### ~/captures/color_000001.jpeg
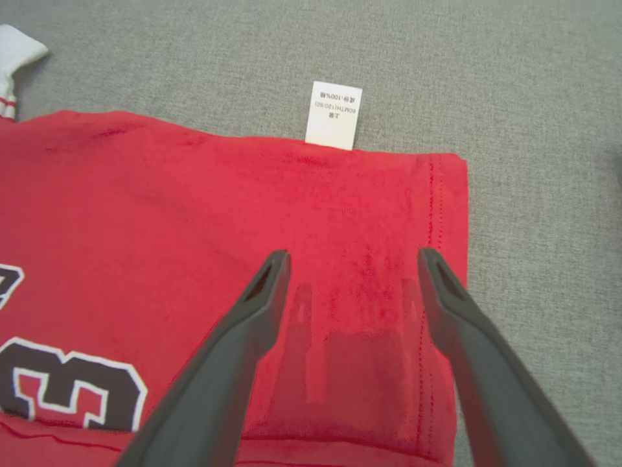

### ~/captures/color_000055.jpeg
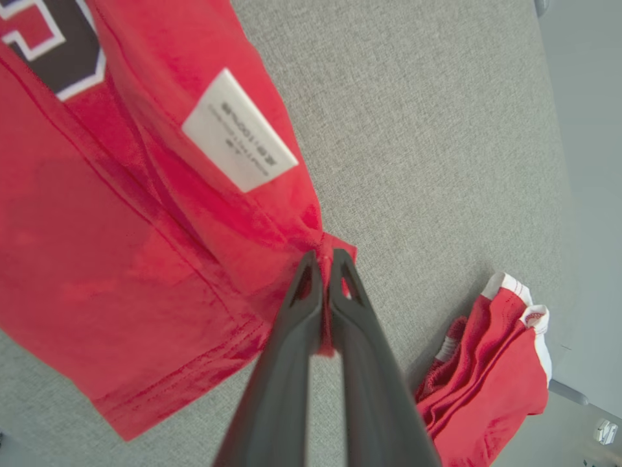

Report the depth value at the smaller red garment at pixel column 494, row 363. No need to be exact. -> Looks like 224 millimeters.
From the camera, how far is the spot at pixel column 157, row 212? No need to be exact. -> Roughly 140 millimeters.
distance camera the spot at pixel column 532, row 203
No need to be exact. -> Close to 292 millimeters.
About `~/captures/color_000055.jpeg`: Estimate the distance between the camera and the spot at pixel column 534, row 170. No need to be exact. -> I'd say 286 millimeters.
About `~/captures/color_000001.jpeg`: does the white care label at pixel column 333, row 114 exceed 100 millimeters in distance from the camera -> yes
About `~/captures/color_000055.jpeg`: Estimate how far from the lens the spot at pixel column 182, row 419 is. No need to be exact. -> Looks like 179 millimeters.
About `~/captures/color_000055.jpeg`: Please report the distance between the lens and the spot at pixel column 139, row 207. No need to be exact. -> Approximately 137 millimeters.
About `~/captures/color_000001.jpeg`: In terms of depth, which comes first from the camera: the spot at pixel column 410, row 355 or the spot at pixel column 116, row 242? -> the spot at pixel column 410, row 355
